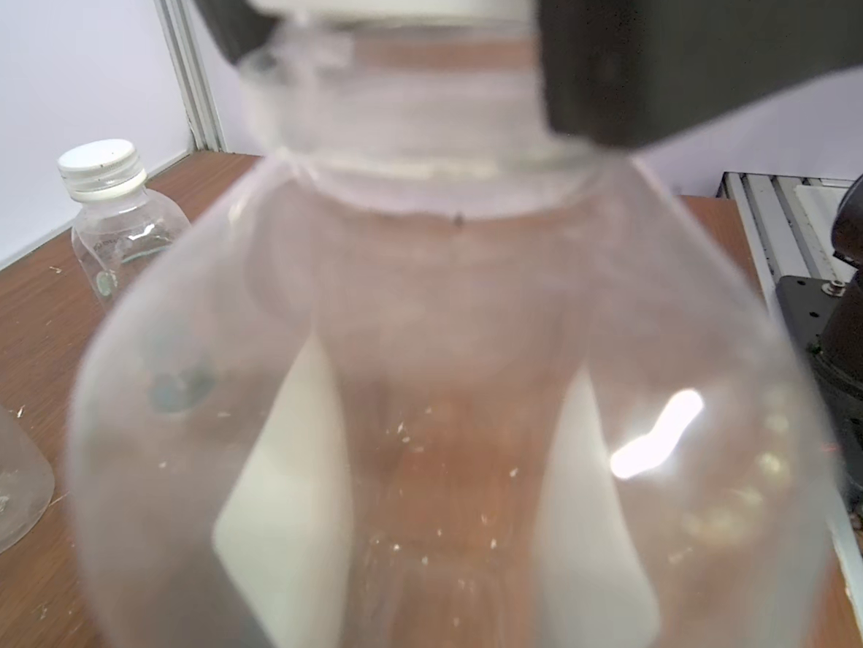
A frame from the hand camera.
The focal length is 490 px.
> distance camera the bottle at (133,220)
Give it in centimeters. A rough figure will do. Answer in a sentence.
From the viewpoint of this photo, the bottle at (133,220) is 27 cm away.
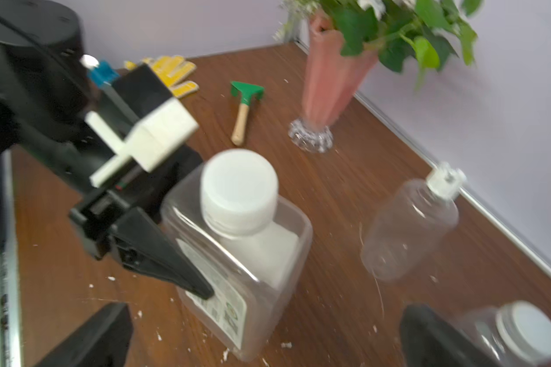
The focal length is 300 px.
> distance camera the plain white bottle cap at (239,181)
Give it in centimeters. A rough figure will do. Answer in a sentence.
From the viewpoint of this photo, the plain white bottle cap at (239,181) is 14 cm away.
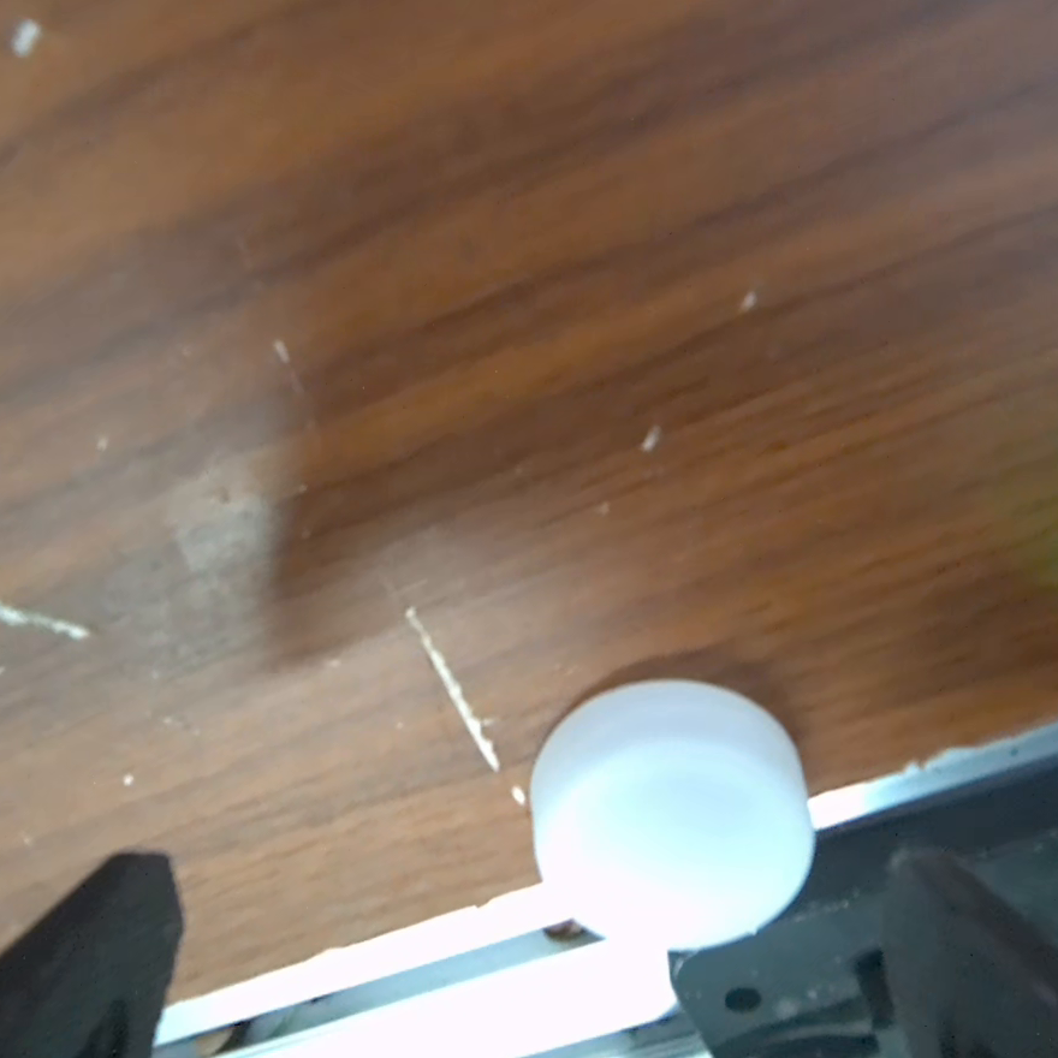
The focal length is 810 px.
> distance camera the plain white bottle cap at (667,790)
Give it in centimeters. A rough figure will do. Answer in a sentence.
From the viewpoint of this photo, the plain white bottle cap at (667,790) is 11 cm away.
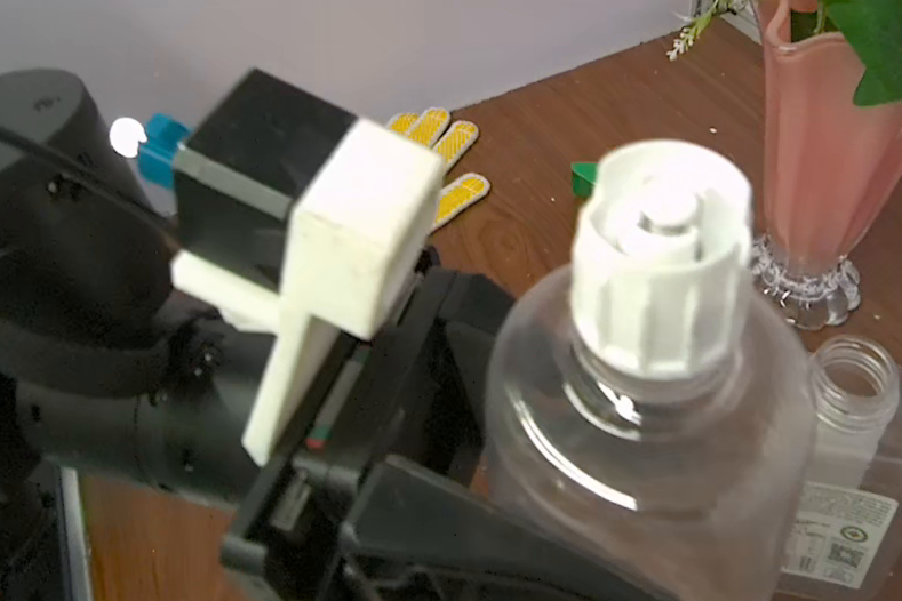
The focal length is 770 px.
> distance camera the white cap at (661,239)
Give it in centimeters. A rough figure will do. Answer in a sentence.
From the viewpoint of this photo, the white cap at (661,239) is 13 cm away.
